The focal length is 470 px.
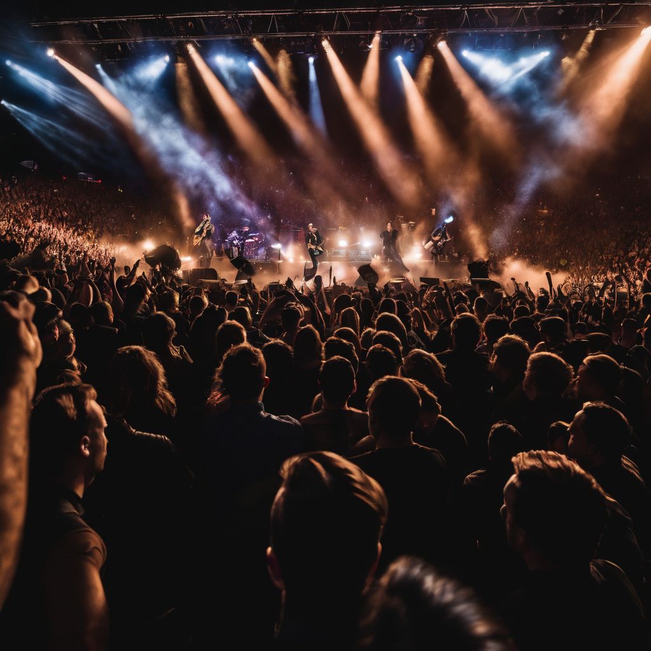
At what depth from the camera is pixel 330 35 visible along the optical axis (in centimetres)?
1440

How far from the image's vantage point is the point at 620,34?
47.0 feet

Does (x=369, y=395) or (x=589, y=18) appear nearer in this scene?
(x=369, y=395)

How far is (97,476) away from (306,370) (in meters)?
1.71

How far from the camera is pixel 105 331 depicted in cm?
397

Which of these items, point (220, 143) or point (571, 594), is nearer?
point (571, 594)

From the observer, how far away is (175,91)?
21016 millimetres

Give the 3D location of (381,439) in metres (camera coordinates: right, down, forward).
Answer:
(0.25, 0.51, 2.12)

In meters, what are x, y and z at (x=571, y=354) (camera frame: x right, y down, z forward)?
(2.17, 0.25, 4.18)

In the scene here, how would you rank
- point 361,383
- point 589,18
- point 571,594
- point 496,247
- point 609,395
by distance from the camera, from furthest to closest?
point 496,247
point 589,18
point 361,383
point 609,395
point 571,594

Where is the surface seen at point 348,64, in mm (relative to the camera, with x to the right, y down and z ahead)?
(916, -10589, 19250)

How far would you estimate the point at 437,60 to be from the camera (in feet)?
61.6

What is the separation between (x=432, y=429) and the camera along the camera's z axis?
2.72 meters

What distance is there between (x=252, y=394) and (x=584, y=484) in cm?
154

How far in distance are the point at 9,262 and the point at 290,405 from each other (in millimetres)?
4567

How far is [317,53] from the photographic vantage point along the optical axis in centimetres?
1584

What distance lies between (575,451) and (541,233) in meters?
20.8

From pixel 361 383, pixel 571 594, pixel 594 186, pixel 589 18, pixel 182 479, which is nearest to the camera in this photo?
pixel 571 594

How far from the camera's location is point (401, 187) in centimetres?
2780

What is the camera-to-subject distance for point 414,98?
20.4 meters

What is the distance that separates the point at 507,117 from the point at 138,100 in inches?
630

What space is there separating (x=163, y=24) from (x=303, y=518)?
1699 centimetres
